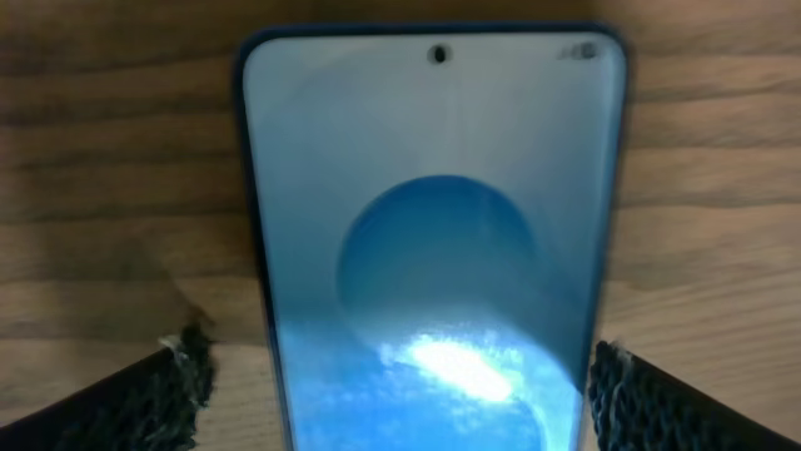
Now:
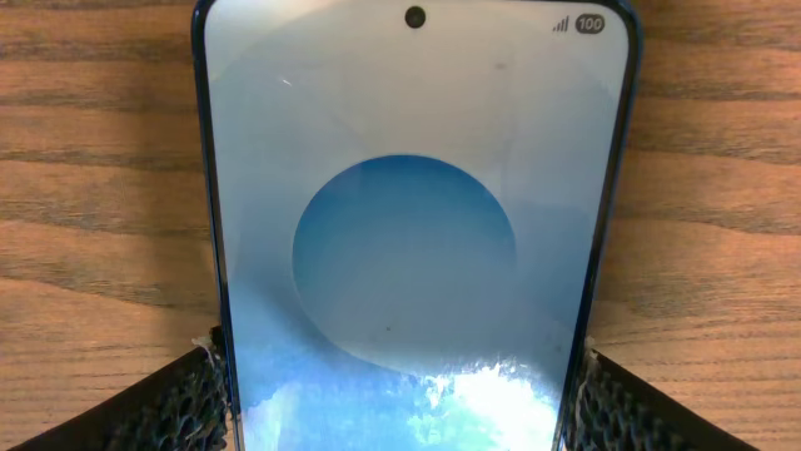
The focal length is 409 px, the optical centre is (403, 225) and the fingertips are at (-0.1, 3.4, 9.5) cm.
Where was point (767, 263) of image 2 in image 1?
[737, 233]
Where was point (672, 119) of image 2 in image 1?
[653, 120]
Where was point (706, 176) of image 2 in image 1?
[684, 165]
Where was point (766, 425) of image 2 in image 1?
[744, 368]
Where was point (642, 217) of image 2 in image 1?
[636, 206]
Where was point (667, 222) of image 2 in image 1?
[656, 208]
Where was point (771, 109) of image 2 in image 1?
[728, 105]
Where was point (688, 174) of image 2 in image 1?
[670, 165]
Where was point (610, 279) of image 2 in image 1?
[611, 263]
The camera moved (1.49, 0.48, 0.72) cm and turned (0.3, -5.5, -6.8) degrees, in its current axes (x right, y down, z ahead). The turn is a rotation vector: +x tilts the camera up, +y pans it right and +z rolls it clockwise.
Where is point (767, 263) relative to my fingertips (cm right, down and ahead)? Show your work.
Match in image 1: (737, 233)
Lens distortion: small
With the camera's turn undone = (737, 233) rotated by (-0.3, 5.5, 6.8) degrees = (804, 281)
Shift in x = 804 - 767 = 37 px
Pixels from centre = 804 - 403 = 401 px
Depth = (focal length · move right - pixels from centre · move ahead) / shift = (409 · 1.49 - 401 · 0.72) / 37 = (609.41 - 288.72) / 37 = 320.69 / 37 = 8.7 cm
Right of the camera = (x - centre x) · depth / focal length = (767 - 403) · 8.7 / 409 = 7.7 cm
Down from the camera = (y - centre y) · depth / focal length = (263 - 225) · 8.7 / 409 = 0.8 cm
From the fingertips = (right, down, depth) - fingertips = (7.7, 0.8, 8.7) - (-0.1, 3.4, 9.5) = (7.8, -2.6, -0.8) cm
If I closed now, would that point be between the fingertips? no
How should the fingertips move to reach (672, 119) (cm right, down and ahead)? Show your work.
Match in image 1: (653, 120)
Lens distortion: small
With the camera's turn undone = (653, 120) rotated by (-0.3, 5.5, 6.8) degrees = (722, 150)
Shift in x = 722 - 672 = 50 px
Pixels from centre = 722 - 403 = 319 px
Depth = (focal length · move right - pixels from centre · move ahead) / shift = (409 · 1.49 - 319 · 0.72) / 50 = (609.41 - 229.68) / 50 = 379.73 / 50 = 7.6 cm
Right of the camera = (x - centre x) · depth / focal length = (672 - 403) · 7.6 / 409 = 5.0 cm
Down from the camera = (y - centre y) · depth / focal length = (119 - 225) · 7.6 / 409 = -2.0 cm
From the fingertips = (right, down, depth) - fingertips = (5.0, -2.0, 7.6) - (-0.1, 3.4, 9.5) = (5.1, -5.4, -1.9) cm
If I closed now, would that point be between the fingertips? no
